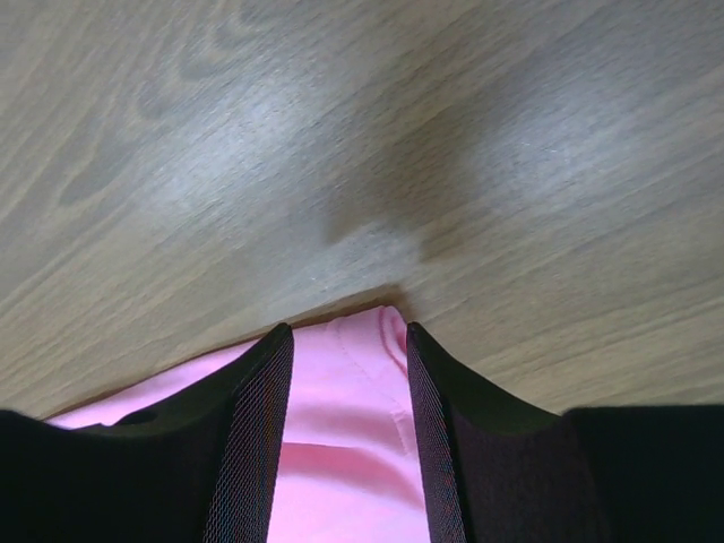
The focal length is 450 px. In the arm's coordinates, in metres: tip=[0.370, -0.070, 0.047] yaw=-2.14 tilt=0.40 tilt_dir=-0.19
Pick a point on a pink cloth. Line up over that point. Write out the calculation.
Pink cloth: pixel (347, 483)
Going straight down, the gripper lands at: (362, 282)
Error right in the image: about -0.009 m
Error up in the image: about -0.121 m
Image right, in the arm's axes = (cos(yaw), sin(yaw)) = (cos(-2.14), sin(-2.14)) = (-0.539, -0.842)
Image up, in the arm's axes = (-sin(yaw), cos(yaw)) = (0.842, -0.539)
Move = error right * image right + error up * image up = -0.009 * (-0.539, -0.842) + (-0.121) * (0.842, -0.539) = (-0.097, 0.073) m
New position = tip + move = (0.370, -0.070) + (-0.097, 0.073) = (0.273, 0.003) m
Distance to move = sqrt((-0.097)^2 + 0.073^2) = 0.121 m
Lined up to begin with (within 0.02 m)? 0.121 >= 0.02, so no
